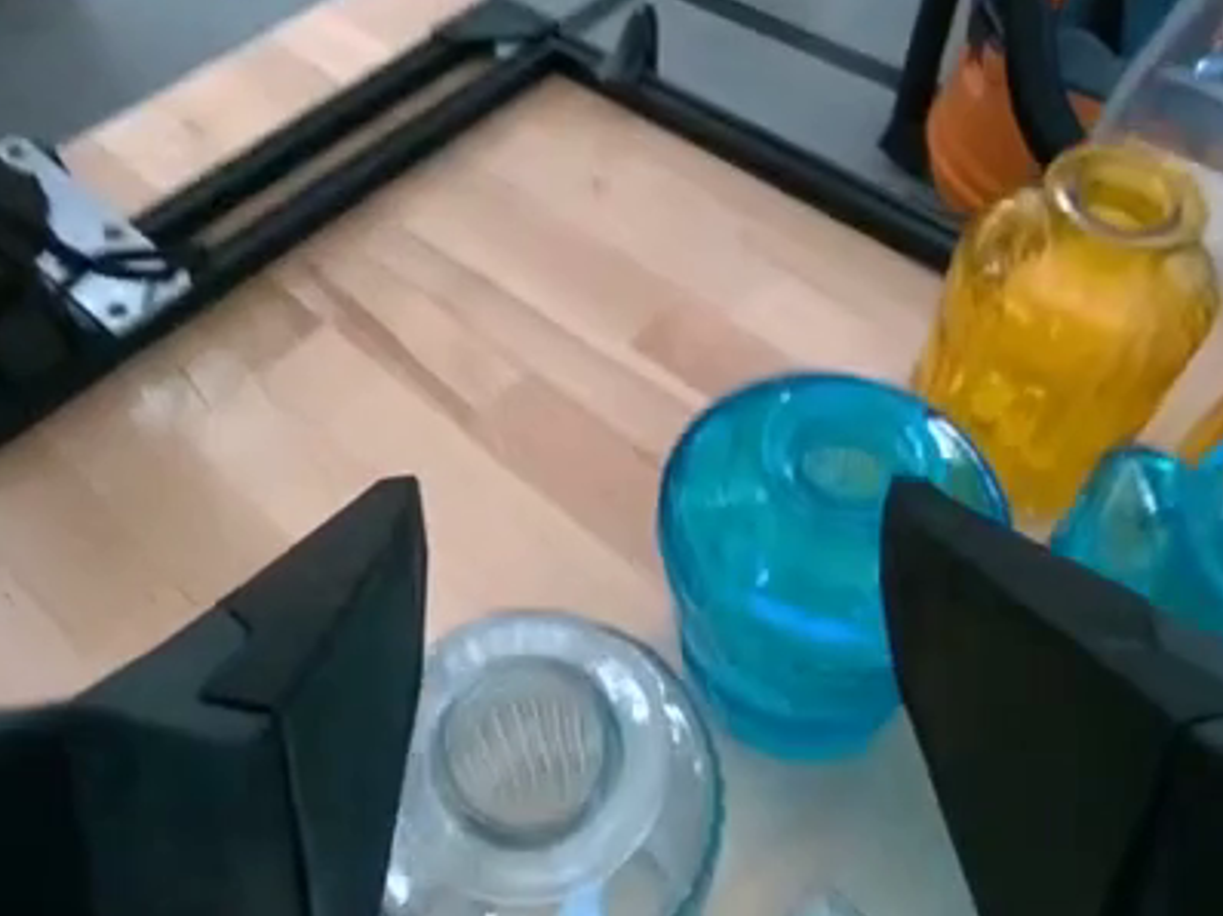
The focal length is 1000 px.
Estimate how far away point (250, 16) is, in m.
2.337
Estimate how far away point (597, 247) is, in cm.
56.1
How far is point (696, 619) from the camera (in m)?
0.205
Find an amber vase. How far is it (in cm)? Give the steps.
Pixel: (1080, 308)
Edge pixels: (976, 223), (1160, 400)
Apparent size = sqrt((1160 - 976)^2 + (400 - 223)^2) = 255 px
Real size ≈ 6.2 cm
Depth = focal length * real size / apparent size = 1000 * 6.2 / 255 = 24.3 cm
